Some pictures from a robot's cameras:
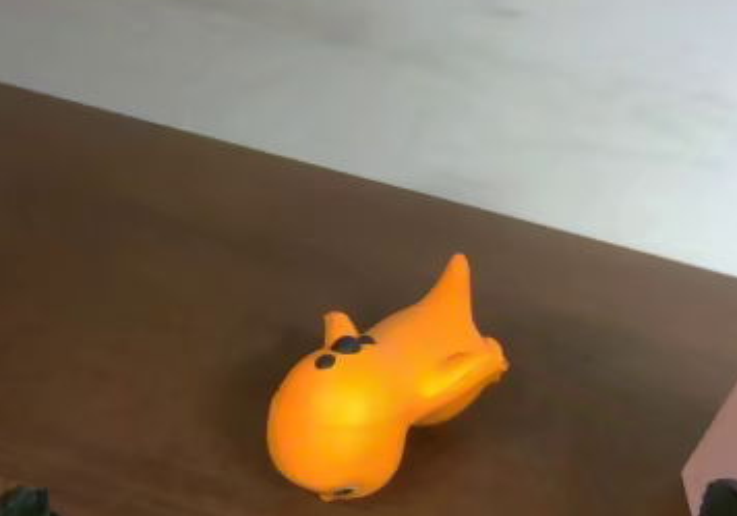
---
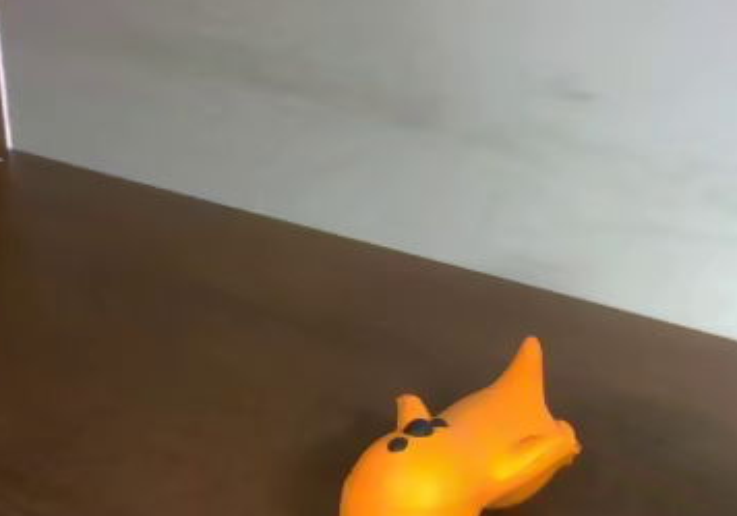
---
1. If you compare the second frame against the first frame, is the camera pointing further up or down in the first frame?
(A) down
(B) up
A
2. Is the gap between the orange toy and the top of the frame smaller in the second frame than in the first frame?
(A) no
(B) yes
A
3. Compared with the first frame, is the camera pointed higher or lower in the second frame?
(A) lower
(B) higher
B
